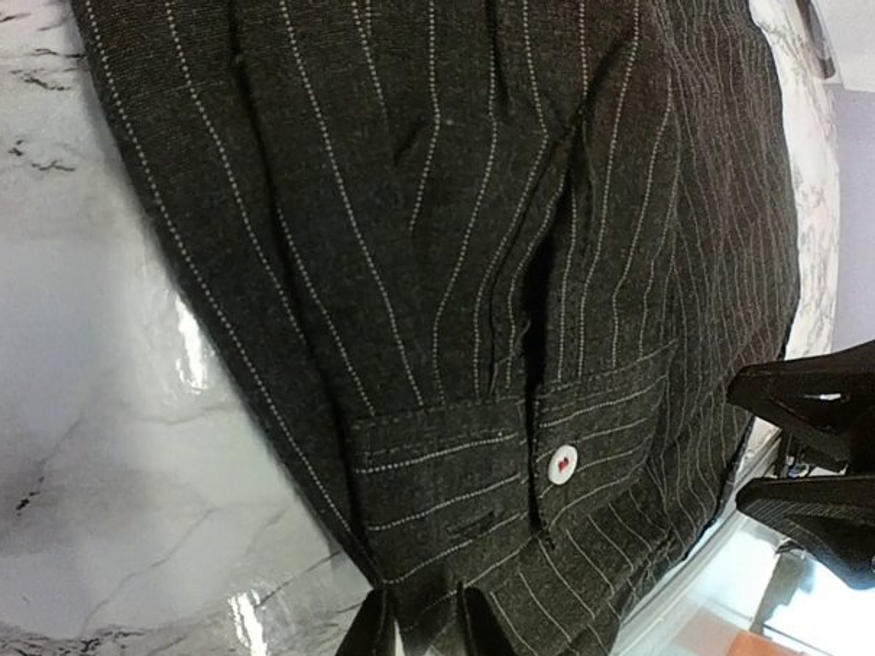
Input: Which side of the white button are the jaws on in the picture, left or right?
Output: Left
Input: Tell me whether the white button needs to go down or up in the image to reach the fabric @ [475, 237].
Output: Up
